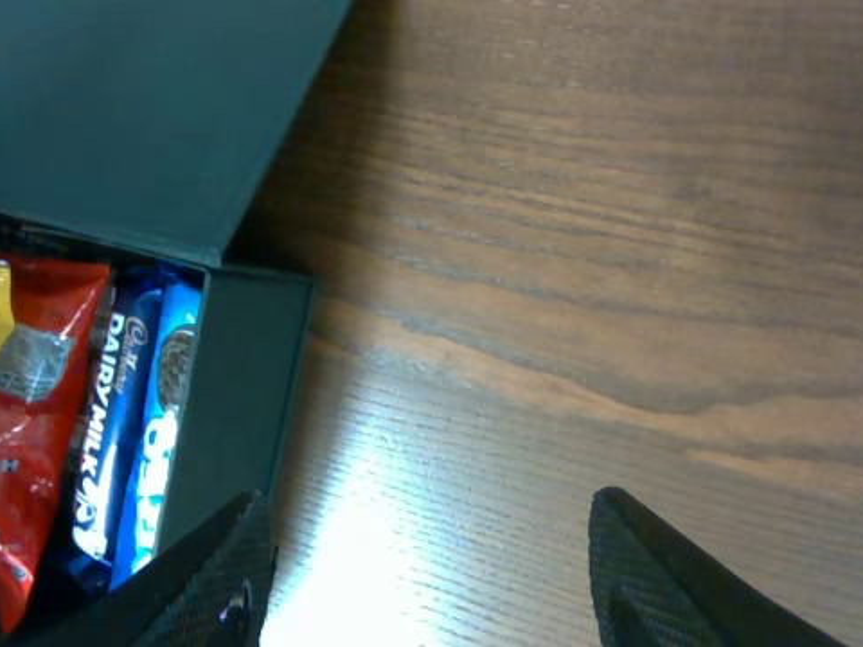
the blue packet at column 114, row 412 distance from lens ... 246 millimetres.
the blue packet at column 114, row 412 max extent ... 133 millimetres.
distance from camera to the lid ... 216 millimetres.
